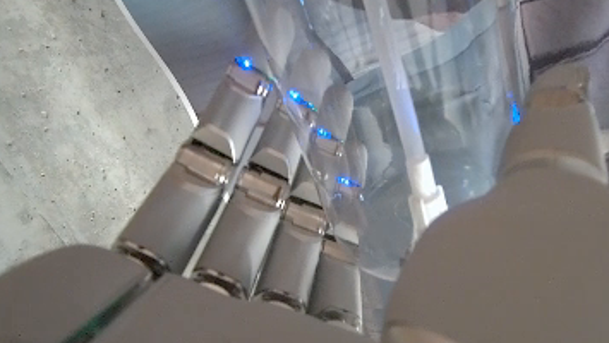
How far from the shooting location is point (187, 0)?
0.432 metres

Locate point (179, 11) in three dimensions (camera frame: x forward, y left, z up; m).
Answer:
(0.431, 0.130, 0.154)

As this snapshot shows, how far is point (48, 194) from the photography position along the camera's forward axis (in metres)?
0.390

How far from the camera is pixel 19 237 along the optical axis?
35.2 centimetres

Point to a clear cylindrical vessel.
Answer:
(376,48)

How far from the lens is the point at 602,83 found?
383 millimetres

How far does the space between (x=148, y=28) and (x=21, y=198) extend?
0.193m

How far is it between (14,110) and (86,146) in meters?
0.072

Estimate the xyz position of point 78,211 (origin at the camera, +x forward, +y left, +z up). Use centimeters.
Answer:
(41.1, 23.2, -4.1)

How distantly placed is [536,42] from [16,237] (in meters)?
0.506

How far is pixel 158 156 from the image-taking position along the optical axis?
1.804 ft

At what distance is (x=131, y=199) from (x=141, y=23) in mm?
187

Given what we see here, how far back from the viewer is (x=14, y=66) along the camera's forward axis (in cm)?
40.9

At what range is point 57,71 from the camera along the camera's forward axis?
1.479ft

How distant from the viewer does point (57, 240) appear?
38.0 cm
